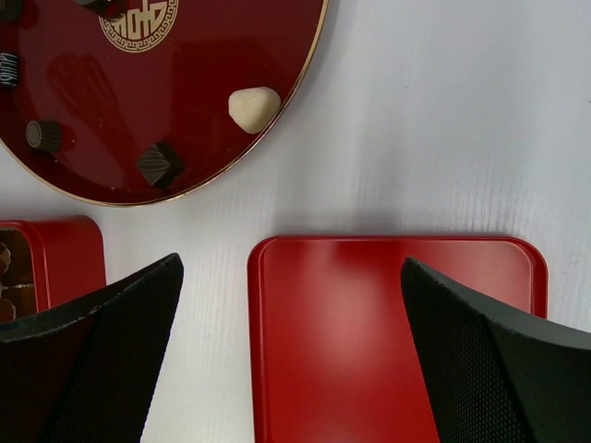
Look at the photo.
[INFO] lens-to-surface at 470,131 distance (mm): 220
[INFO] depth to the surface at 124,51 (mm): 271
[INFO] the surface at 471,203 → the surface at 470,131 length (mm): 44
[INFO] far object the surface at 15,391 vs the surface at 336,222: surface at 336,222
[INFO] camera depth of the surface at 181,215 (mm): 274
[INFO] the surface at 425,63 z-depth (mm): 223
